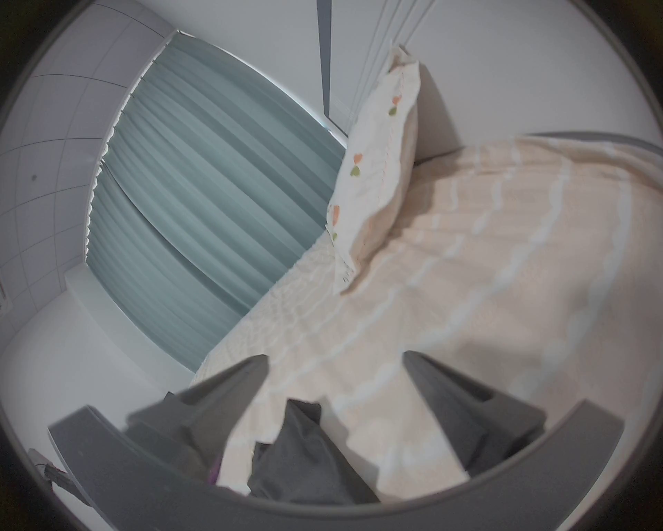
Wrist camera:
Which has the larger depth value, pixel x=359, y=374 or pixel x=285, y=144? The more distant is pixel x=285, y=144.
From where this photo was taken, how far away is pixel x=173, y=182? About 109.2 centimetres from the camera.
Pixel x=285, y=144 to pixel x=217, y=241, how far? Estimated: 91.3 centimetres.
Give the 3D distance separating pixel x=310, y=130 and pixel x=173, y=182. It's about 118.4 centimetres.
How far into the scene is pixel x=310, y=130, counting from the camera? Roughly 106.4 centimetres.
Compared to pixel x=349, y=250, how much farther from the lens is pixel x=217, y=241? By about 100.5 centimetres.
